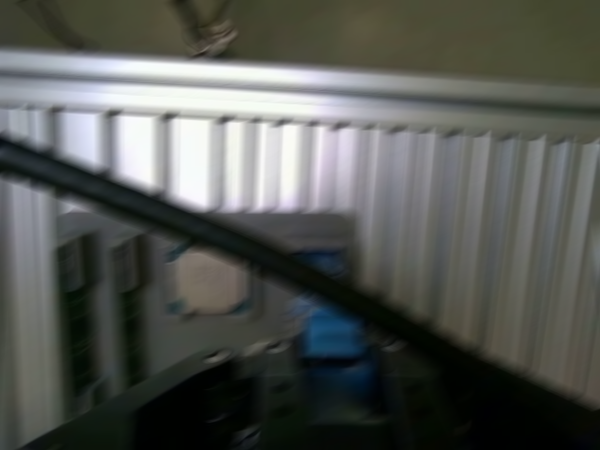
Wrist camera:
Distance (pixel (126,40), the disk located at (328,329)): 1.18m
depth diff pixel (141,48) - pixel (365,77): 0.78m
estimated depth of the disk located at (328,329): 0.12m
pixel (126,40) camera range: 1.03m
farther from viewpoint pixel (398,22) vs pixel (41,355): Pixel (398,22)
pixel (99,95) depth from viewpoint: 0.25m
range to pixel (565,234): 0.27m
